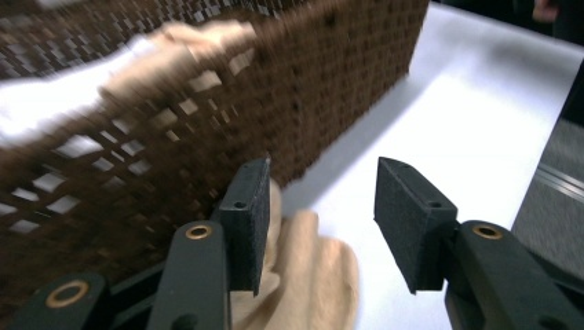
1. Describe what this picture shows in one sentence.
A black two-jawed gripper is held open over a white surface, with a tan piece of fabric near its left jaw and a brown woven basket holding more cloth behind it.
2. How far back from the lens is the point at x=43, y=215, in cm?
It's about 9.8 cm away.
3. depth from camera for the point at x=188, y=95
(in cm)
Around 11.5 cm.
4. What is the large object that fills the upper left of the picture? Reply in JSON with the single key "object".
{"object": "brown woven basket"}
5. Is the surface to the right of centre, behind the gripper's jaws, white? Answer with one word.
Yes
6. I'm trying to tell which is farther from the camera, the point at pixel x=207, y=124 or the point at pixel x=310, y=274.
I think the point at pixel x=310, y=274.
